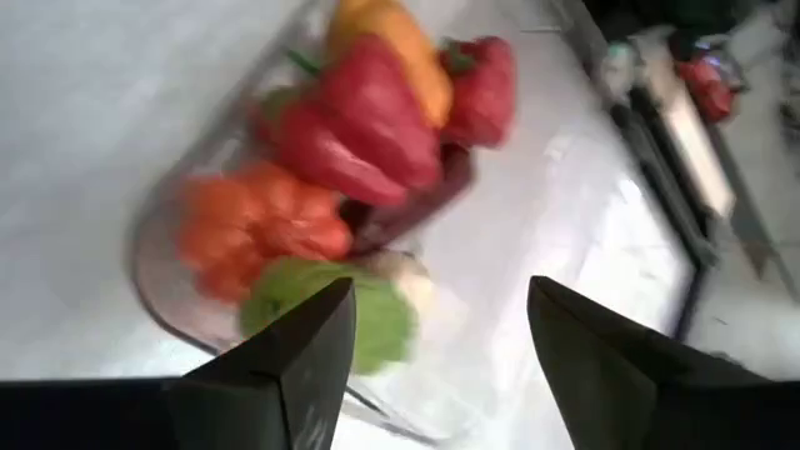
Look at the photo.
- Would the gripper fingertips overshoot the red pepper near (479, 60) given a forward move of 300 millimeters? Reply YES or NO.
- YES
- If the goal is clearance from the green leafy vegetable, is the correct sideways move for the gripper right or left?
- right
- When the red pepper is moved over to the green leafy vegetable, does it end up farther from the camera or closer to it?
- closer
- Is the gripper to the right or left of the red pepper in the image?
- left
- Considering only the image's vertical axis, to reach the red pepper, which way does the green leafy vegetable need to move?
- up
